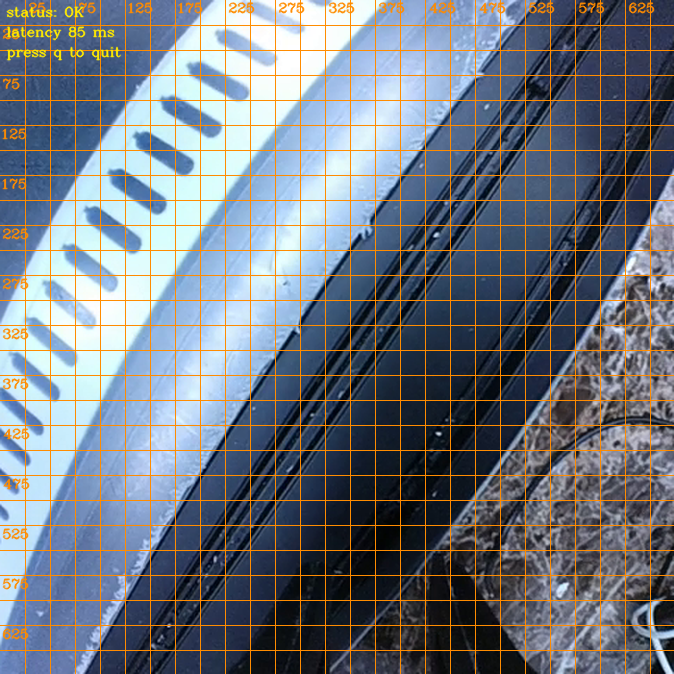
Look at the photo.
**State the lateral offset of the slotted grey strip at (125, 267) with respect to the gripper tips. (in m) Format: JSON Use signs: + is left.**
{"left_m": 0.06}

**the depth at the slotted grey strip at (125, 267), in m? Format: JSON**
{"answer_m": 0.10}

